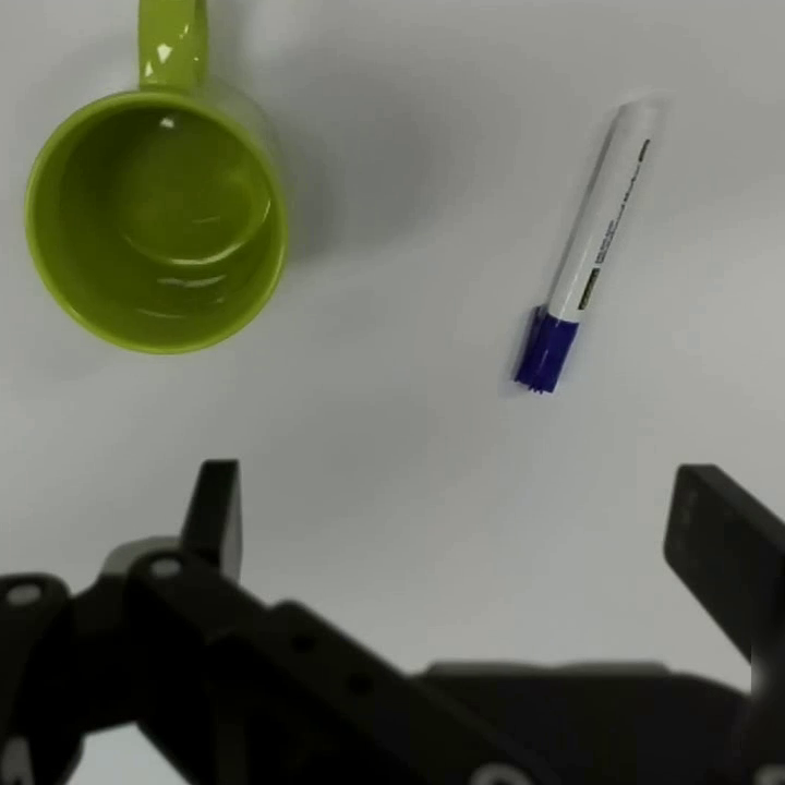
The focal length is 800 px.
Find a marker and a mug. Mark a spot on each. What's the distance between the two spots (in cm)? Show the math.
Marker: at (559, 314), depth ≈ 36.2 cm
Mug: at (157, 197), depth ≈ 34.1 cm
Gap across the image ≈ 18.4 cm
Depth gap = 36.2 - 34.1 = 2.1 cm
Total distance = √(gap across the image² + depth gap²) = √(18.4² + 2.1²) = 18.5 cm
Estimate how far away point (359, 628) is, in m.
0.46
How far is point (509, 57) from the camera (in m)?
0.33
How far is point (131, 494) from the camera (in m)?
0.42
